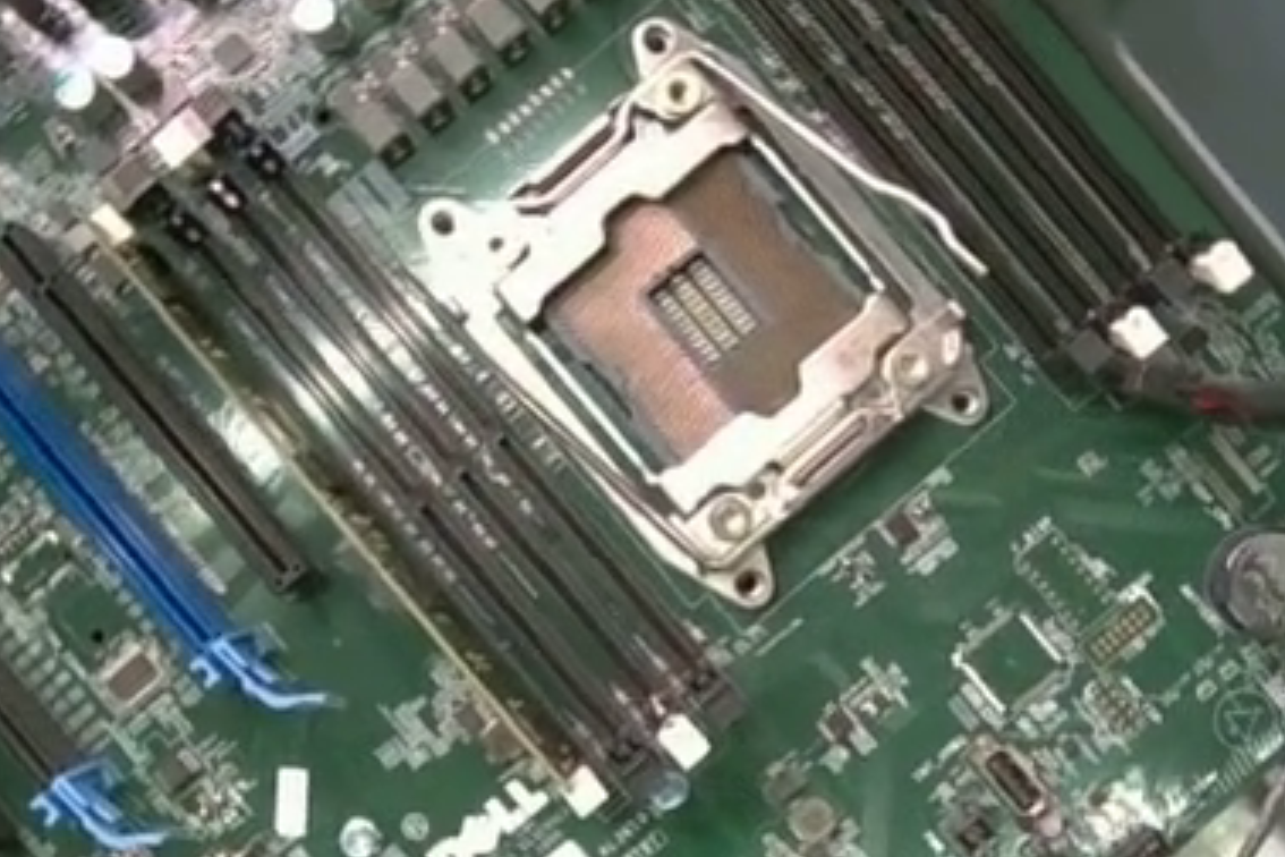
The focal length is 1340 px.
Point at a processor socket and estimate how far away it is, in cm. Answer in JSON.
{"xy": [701, 304], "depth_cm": 26.6}
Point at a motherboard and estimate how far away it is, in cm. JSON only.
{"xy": [402, 511], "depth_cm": 26.7}
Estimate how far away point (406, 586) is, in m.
0.246
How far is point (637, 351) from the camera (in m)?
0.265
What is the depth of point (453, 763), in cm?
27.0
